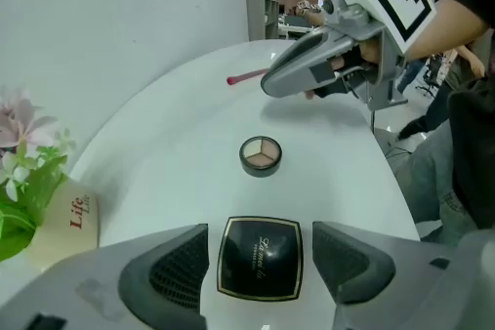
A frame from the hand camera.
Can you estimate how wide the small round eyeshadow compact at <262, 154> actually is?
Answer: 4.7 centimetres.
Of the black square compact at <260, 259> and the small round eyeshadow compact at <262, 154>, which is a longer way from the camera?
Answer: The small round eyeshadow compact.
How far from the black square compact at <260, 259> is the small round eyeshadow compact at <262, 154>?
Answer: 10.3 centimetres.
